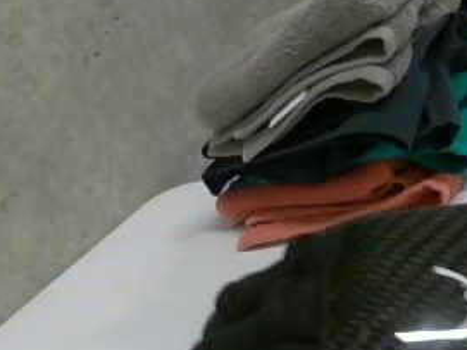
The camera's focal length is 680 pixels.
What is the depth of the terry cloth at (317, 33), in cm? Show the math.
Real size: about 5.6 cm
Edge pixels: (301, 2), (334, 63)
Apparent size = sqrt((334 - 301)^2 + (63 - 2)^2) = 69 px
Depth = focal length * real size / apparent size = 680 * 5.6 / 69 = 55.2 cm
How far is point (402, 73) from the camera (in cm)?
53.1
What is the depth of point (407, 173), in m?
0.571
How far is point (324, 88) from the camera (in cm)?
53.6
